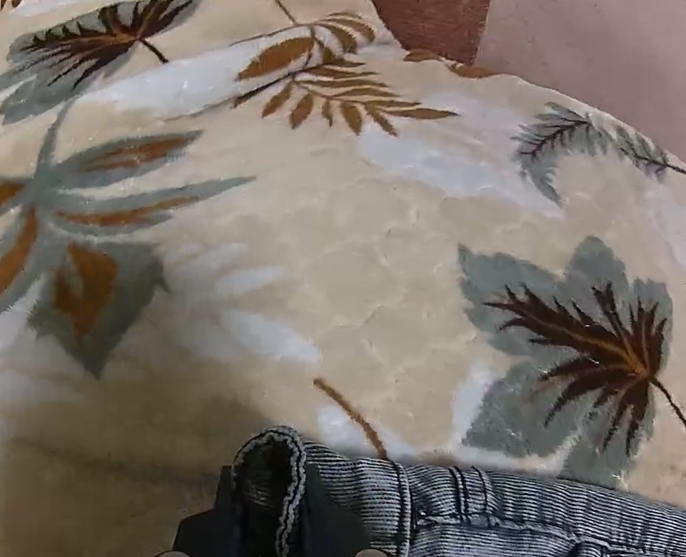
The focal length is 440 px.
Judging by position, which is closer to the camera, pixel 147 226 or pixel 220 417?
pixel 220 417

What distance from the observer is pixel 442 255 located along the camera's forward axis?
19.0 centimetres

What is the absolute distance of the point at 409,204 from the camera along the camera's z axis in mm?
203

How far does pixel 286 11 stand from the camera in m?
0.254

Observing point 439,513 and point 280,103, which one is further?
point 280,103

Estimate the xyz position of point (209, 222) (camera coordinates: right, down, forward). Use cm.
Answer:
(-5.3, -2.4, 17.1)

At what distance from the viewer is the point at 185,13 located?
9.19 inches

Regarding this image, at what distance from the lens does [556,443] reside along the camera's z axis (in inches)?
6.07

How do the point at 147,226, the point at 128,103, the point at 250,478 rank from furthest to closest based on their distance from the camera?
the point at 128,103 → the point at 147,226 → the point at 250,478

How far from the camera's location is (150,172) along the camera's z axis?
7.02 inches

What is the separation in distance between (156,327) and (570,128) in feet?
1.005

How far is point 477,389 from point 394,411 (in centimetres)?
3.7

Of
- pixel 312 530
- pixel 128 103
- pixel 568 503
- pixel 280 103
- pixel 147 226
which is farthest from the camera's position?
pixel 280 103

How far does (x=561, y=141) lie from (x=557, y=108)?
0.153ft

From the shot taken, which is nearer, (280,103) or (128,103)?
(128,103)

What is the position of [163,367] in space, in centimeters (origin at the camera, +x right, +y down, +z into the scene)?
(-5.9, 2.8, 13.3)

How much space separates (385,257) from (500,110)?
0.173 m

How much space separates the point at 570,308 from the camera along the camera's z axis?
0.192 meters

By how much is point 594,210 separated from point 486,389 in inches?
6.12

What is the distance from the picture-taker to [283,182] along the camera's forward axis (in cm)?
19.3

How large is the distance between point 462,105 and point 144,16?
0.691 ft

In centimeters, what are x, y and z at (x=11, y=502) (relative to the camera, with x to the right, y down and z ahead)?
(-10.5, 6.8, 9.6)

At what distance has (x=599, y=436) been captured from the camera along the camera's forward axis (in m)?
0.160
